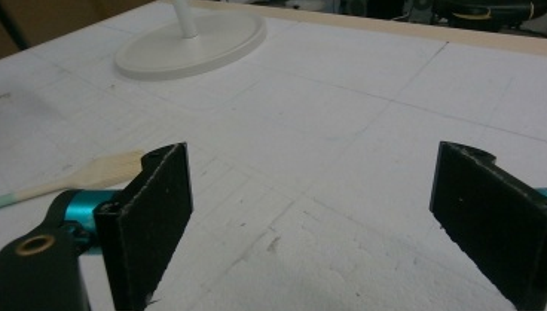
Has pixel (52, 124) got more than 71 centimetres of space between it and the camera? nope
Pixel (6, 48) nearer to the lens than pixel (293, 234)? nope
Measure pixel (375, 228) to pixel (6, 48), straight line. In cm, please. 207.4
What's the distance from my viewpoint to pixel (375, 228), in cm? 18.0
